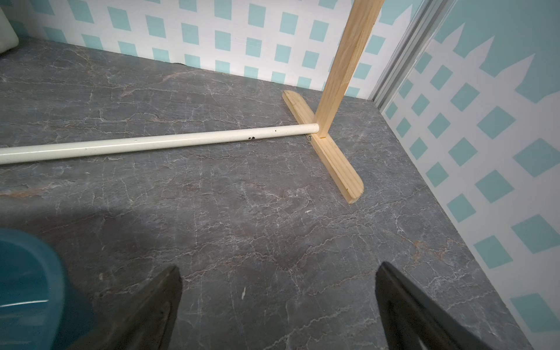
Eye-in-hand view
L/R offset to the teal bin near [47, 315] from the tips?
left by 9.9 centimetres
